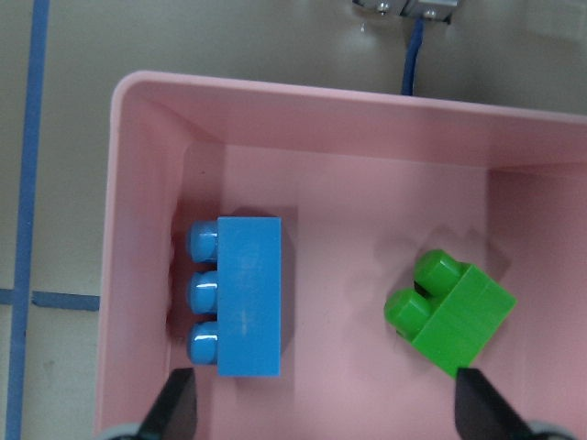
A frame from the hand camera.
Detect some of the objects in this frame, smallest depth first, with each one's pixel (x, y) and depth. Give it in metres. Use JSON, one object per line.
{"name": "blue toy block", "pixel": [243, 292], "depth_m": 0.258}
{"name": "green toy block", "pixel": [456, 309], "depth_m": 0.265}
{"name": "pink plastic bin", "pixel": [360, 185], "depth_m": 0.295}

